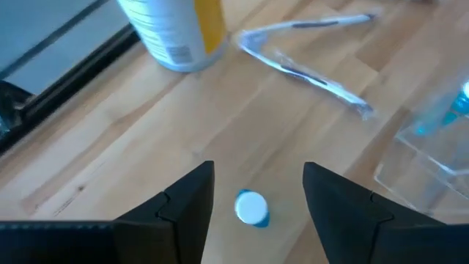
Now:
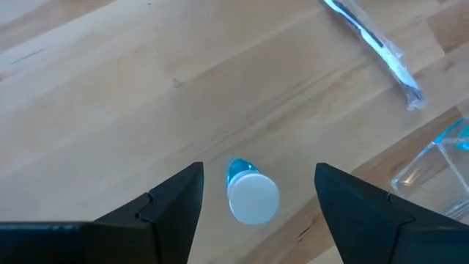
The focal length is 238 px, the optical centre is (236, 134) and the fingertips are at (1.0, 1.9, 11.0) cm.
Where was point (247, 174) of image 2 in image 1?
[247, 193]
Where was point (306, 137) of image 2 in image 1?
[293, 164]
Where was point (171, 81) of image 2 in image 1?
[190, 154]
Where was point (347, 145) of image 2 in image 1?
[328, 160]
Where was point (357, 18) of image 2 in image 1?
[302, 72]
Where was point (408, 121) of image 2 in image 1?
[368, 128]
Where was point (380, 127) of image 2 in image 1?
[348, 139]
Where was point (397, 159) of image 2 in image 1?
[372, 159]
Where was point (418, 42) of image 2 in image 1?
[353, 71]
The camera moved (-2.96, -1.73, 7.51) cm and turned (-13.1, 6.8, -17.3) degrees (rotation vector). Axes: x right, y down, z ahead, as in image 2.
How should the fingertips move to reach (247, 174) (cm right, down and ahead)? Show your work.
In image 1: (247, 193)
Lens distortion: small
Without the rotation = (247, 193) rotated by (13.1, -6.8, 17.3) degrees = (210, 135)
Parallax in y = 135 - 174 = -39 px
Pixels from centre = 135 - 134 = 1 px
Depth = (focal length * move down - pixels from centre * move ahead) / parallax = (238 * (-1.73) - 1 * 7.51) / (-39) = (-411.74 - 7.51) / (-39) = -419.25 / (-39) = 10.8 cm
Right of the camera = (x - centre x) * depth / focal length = (247 - 236) * 10.8 / 238 = 0.5 cm
Down from the camera = (y - centre y) * depth / focal length = (174 - 134) * 10.8 / 238 = 1.8 cm
From the fingertips = (right, down, depth) - fingertips = (0.5, 1.8, 10.8) - (1.0, 1.9, 11.0) = (-0.5, -0.1, -0.2) cm
Between the fingers? yes
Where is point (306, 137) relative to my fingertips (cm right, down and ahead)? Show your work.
In image 1: (293, 164)
Lens distortion: small
Without the rotation = (293, 164) rotated by (13.1, -6.8, 17.3) degrees = (261, 121)
Parallax in x = 261 - 306 = -45 px
Pixels from centre = 261 - 236 = 25 px
Depth = (focal length * move right - pixels from centre * move ahead) / parallax = (238 * (-2.96) - 25 * 7.51) / (-45) = (-704.48 - 187.75) / (-45) = -892.23 / (-45) = 19.8 cm
Right of the camera = (x - centre x) * depth / focal length = (306 - 236) * 19.8 / 238 = 5.8 cm
Down from the camera = (y - centre y) * depth / focal length = (137 - 134) * 19.8 / 238 = 0.2 cm
From the fingertips = (right, down, depth) - fingertips = (5.8, 0.2, 19.8) - (1.0, 1.9, 11.0) = (4.8, -1.7, 8.8) cm
Between the fingers? no
